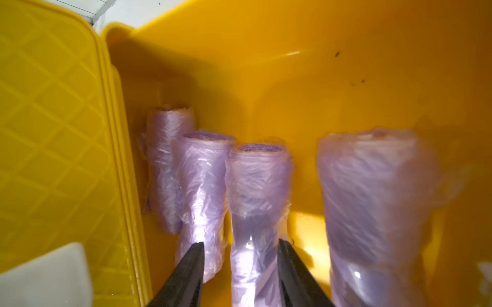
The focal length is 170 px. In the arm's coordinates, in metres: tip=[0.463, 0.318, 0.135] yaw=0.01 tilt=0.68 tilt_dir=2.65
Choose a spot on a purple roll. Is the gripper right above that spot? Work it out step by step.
Purple roll: at (170, 123)
Spot straight below the gripper: (241, 251)
Offset right in the picture ~ -0.060 m
Offset up in the picture ~ 0.066 m
Picture right, in the arm's axes = (cos(yaw), sin(yaw)) = (cos(0.01), sin(0.01)) = (1.000, 0.010)
Picture up, in the arm's axes = (-sin(yaw), cos(yaw)) = (-0.010, 1.000)
Move = offset right * picture right + offset up * picture up = -0.060 * (1.000, 0.010) + 0.066 * (-0.010, 1.000) = (-0.061, 0.065) m
New position = tip + move = (0.463, 0.318) + (-0.061, 0.065) = (0.402, 0.383) m
Length of the move = sqrt((-0.061)**2 + 0.065**2) = 0.089 m
Lined up (within 0.02 m)? 0.089 >= 0.02, so no
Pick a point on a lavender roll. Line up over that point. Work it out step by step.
Lavender roll: at (202, 148)
Spot straight below the gripper: (241, 251)
Offset right in the picture ~ -0.029 m
Offset up in the picture ~ 0.051 m
Picture right, in the arm's axes = (cos(yaw), sin(yaw)) = (cos(0.01), sin(0.01)) = (1.000, 0.010)
Picture up, in the arm's axes = (-sin(yaw), cos(yaw)) = (-0.010, 1.000)
Move = offset right * picture right + offset up * picture up = -0.029 * (1.000, 0.010) + 0.051 * (-0.010, 1.000) = (-0.030, 0.051) m
New position = tip + move = (0.463, 0.318) + (-0.030, 0.051) = (0.433, 0.369) m
Length of the move = sqrt((-0.030)**2 + 0.051**2) = 0.059 m
Lined up before moving (within 0.02 m)? 0.059 >= 0.02, so no
